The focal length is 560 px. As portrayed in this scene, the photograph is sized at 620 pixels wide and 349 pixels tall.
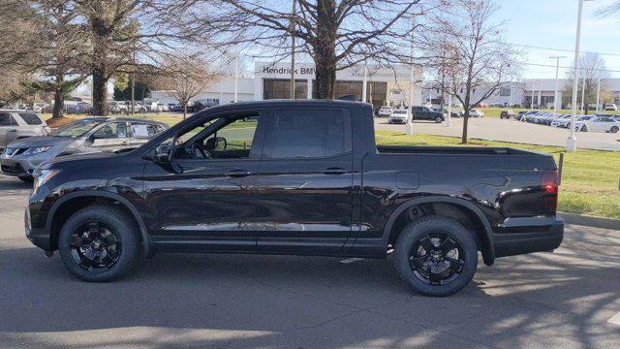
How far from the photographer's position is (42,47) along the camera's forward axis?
824 inches

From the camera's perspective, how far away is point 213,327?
4.62 metres

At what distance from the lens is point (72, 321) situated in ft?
15.3

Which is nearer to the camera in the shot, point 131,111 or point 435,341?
point 435,341

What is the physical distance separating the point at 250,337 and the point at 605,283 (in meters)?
4.21

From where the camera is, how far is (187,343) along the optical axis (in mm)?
4281

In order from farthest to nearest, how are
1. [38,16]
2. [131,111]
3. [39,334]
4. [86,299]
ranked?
[131,111] → [38,16] → [86,299] → [39,334]

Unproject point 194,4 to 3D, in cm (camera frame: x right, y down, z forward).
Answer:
(-265, -389, 1284)

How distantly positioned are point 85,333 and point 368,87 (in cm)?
7307

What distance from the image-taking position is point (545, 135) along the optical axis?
42094mm

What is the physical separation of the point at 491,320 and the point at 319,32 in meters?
9.41

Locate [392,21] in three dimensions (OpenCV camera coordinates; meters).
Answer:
(1.93, -3.56, 13.12)

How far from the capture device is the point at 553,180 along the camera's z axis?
17.7ft

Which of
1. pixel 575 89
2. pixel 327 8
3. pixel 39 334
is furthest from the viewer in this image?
pixel 575 89

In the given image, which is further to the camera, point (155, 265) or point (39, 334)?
point (155, 265)

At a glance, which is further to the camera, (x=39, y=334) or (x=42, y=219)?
(x=42, y=219)

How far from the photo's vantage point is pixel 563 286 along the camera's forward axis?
20.1 feet

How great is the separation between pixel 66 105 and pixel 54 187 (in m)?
81.1

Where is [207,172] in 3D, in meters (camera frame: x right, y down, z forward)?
(-1.00, -0.02, 5.50)

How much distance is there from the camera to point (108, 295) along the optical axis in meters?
5.36

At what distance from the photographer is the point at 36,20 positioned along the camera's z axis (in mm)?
20969

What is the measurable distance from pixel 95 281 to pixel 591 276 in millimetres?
5519

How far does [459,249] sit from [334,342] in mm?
1762
